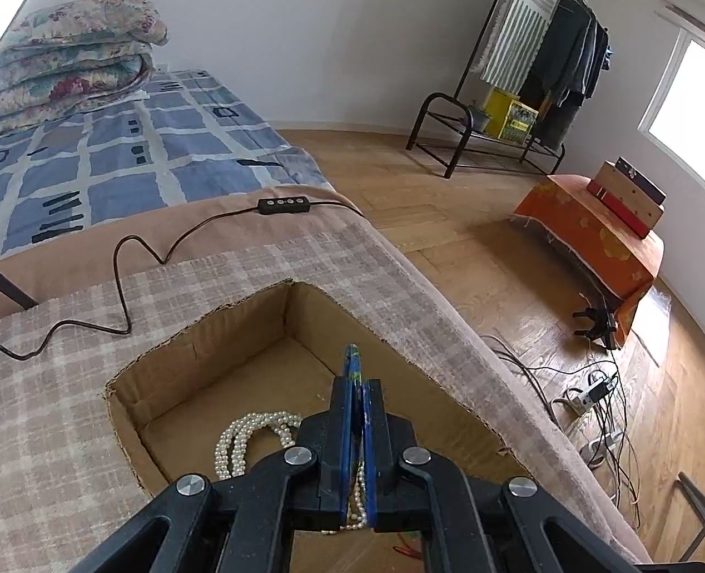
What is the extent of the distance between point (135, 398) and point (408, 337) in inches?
9.59

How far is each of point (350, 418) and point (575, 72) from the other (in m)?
2.236

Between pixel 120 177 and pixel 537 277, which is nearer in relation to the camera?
pixel 120 177

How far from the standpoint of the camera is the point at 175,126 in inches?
23.87

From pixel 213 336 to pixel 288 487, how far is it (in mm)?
174

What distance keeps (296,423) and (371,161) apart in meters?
1.470

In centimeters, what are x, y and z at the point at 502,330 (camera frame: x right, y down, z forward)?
(42.9, 12.3, 90.7)

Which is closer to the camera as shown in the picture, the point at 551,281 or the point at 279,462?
the point at 279,462

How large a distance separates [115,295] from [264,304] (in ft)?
0.522

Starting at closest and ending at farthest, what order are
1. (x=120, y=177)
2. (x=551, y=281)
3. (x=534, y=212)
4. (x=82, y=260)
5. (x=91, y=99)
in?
(x=82, y=260), (x=120, y=177), (x=91, y=99), (x=551, y=281), (x=534, y=212)

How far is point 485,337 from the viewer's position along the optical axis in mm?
873

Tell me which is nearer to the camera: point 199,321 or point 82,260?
point 199,321

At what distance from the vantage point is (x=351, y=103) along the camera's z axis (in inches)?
64.80

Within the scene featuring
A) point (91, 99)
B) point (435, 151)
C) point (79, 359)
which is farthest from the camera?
point (435, 151)

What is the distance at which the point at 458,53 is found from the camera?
1.692 metres

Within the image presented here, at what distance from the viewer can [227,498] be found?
6.5 cm

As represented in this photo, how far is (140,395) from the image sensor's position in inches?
7.22

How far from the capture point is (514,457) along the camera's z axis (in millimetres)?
191

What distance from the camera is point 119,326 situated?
24.7cm

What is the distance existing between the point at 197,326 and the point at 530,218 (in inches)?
60.68

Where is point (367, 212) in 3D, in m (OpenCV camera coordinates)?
(0.052, -0.255, 1.158)

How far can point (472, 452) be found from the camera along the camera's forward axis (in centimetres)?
21.5

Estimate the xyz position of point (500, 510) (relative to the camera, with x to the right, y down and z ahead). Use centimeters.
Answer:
(3.4, 5.1, 6.0)
